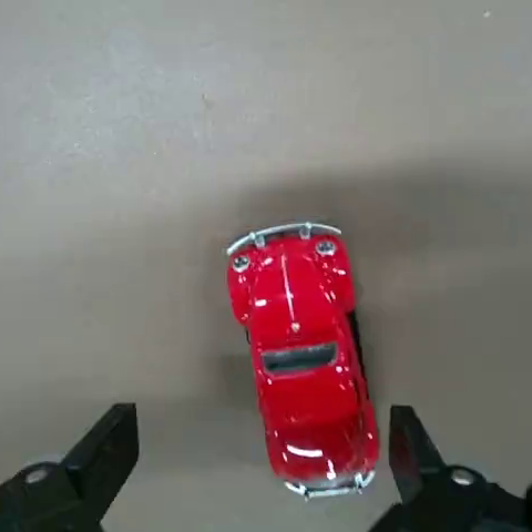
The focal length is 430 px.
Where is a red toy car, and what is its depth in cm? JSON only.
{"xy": [299, 356], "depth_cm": 15.0}
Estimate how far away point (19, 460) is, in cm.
20.0
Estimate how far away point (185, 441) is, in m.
0.194
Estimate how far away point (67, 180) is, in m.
0.167
